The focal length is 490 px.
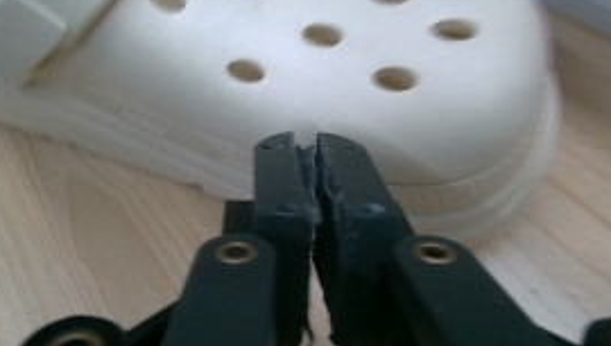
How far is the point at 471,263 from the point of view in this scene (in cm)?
7.2

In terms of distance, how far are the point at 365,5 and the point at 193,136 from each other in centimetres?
6.5

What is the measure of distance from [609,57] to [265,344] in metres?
0.182

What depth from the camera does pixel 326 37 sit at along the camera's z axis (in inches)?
5.49

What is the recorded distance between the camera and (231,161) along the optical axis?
15.2cm

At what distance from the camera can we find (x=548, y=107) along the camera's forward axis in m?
0.167

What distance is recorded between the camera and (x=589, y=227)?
159 mm

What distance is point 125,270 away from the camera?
17.1 cm

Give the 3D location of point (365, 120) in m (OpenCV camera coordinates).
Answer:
(0.014, -0.012, 0.117)

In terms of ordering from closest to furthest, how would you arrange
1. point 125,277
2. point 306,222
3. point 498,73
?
point 306,222 < point 498,73 < point 125,277

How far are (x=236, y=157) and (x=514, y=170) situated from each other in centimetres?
7.9

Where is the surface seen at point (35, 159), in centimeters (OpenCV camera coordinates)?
(-11.3, -0.6, 19.6)

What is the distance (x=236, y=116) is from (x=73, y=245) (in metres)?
0.093

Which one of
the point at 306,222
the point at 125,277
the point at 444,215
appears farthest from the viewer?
the point at 125,277

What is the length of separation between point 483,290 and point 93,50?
0.430ft

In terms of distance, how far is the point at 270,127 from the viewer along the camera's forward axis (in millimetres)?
125

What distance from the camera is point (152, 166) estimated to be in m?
0.181

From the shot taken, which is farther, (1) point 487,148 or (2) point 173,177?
(2) point 173,177

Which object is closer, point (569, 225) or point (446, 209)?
point (446, 209)

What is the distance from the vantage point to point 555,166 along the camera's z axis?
0.169 meters

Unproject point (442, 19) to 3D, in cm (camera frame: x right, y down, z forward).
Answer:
(3.7, -4.2, 13.5)

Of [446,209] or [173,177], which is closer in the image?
[446,209]

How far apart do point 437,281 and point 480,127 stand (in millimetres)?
61
